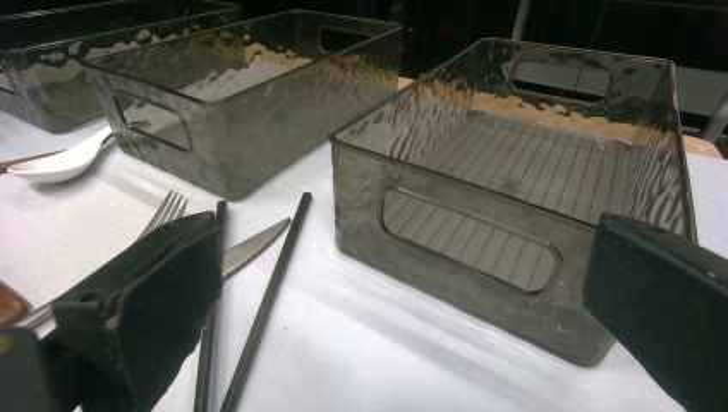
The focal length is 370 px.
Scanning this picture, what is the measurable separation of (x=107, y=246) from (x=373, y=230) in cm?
17.0

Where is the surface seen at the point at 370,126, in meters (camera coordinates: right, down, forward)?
(0.004, -0.047, 0.220)

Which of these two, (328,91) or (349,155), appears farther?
(328,91)

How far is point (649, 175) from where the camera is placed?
0.21 metres

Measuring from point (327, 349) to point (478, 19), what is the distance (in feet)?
6.01

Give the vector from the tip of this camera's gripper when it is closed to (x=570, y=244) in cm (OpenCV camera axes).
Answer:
(7.1, 0.9, 3.1)

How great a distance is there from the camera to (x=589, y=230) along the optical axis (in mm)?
136

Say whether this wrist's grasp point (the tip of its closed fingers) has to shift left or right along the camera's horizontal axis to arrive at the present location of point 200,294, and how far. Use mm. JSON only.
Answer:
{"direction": "left", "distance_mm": 41}

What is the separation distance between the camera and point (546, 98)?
14.15 inches

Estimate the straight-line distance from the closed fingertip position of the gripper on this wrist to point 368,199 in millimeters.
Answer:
80

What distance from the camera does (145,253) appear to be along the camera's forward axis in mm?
64

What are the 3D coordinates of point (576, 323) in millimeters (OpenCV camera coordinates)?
(92, 51, 161)

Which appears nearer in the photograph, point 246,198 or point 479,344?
point 479,344

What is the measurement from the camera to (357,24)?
0.42 metres

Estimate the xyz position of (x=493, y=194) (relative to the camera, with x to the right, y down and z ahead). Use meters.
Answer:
(0.052, -0.004, 0.150)

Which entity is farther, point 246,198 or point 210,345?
point 246,198

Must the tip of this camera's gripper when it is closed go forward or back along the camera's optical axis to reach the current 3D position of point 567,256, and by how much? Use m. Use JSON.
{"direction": "forward", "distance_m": 0.034}

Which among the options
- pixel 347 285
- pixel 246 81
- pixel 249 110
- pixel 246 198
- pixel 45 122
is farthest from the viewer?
pixel 246 81

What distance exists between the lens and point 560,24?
63.38 inches

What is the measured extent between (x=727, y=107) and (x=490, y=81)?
1380 mm

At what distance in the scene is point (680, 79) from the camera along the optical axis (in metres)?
1.29

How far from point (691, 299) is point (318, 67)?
0.28 metres

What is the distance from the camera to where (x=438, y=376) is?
0.17m

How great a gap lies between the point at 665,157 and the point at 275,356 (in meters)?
0.23

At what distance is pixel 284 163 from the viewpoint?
0.986ft

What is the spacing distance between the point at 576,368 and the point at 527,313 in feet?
0.11

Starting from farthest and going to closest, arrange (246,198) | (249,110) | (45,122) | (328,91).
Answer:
1. (45,122)
2. (328,91)
3. (246,198)
4. (249,110)
